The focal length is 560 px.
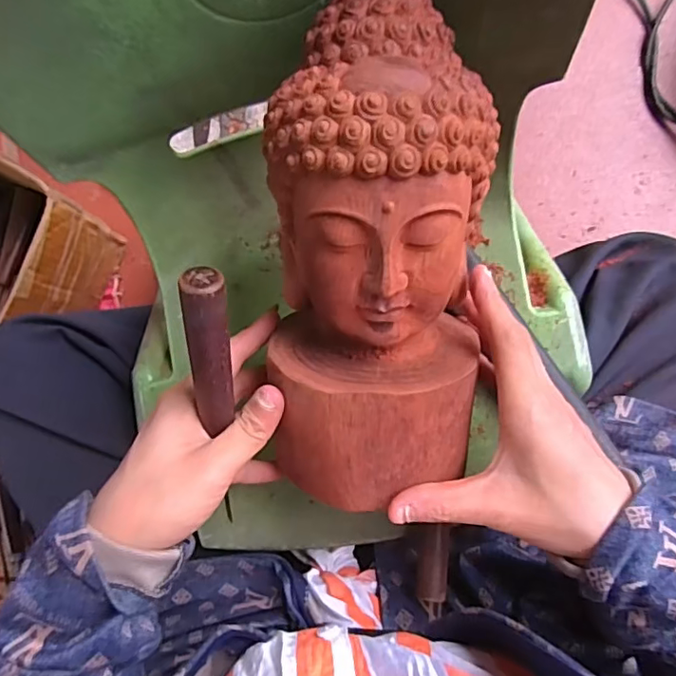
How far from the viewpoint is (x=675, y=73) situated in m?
0.641

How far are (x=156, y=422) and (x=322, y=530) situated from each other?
0.542 ft

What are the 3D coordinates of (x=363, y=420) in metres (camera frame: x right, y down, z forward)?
(0.012, 0.040, 0.266)

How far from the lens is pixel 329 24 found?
238 millimetres

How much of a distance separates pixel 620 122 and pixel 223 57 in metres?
0.515

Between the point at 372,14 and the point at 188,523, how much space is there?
236 millimetres

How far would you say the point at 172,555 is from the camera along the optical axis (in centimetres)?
26.6

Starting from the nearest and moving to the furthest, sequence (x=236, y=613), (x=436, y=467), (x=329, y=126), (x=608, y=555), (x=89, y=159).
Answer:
(x=329, y=126), (x=608, y=555), (x=436, y=467), (x=89, y=159), (x=236, y=613)

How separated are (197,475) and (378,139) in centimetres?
17.1

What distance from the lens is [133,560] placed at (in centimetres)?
25.1

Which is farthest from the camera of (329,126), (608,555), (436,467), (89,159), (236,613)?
(236,613)

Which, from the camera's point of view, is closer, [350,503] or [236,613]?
[350,503]

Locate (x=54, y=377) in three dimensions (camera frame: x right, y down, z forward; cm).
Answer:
(-22.5, 3.2, 44.4)

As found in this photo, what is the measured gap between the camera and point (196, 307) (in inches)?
9.05

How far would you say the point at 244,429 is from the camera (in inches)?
10.99

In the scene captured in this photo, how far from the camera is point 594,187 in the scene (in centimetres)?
63.4

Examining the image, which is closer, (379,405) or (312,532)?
(379,405)

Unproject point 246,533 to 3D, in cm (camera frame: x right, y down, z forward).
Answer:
(-6.5, 13.9, 38.9)

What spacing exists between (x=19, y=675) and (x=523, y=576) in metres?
0.302

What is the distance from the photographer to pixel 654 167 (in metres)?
0.630

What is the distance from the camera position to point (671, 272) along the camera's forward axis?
16.41 inches

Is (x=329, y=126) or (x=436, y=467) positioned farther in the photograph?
(x=436, y=467)

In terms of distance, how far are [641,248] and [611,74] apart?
0.291m
